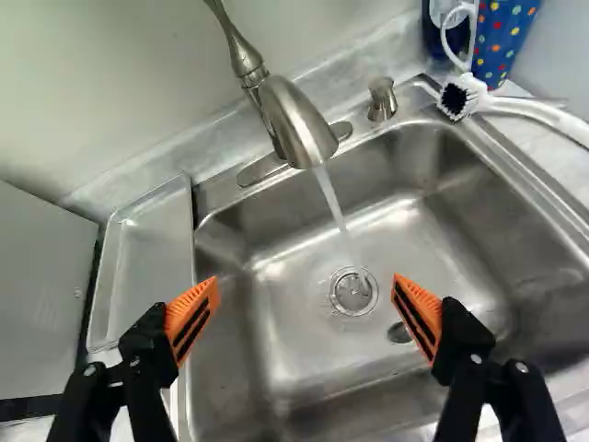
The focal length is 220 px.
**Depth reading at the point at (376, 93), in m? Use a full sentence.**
In camera coordinates, the point at (376, 93) has a depth of 0.385 m.

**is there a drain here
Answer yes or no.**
yes

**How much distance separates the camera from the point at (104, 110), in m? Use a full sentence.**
The photo places the point at (104, 110) at a depth of 0.388 m.

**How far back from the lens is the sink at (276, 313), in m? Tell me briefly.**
The camera depth at the sink at (276, 313) is 0.537 m.

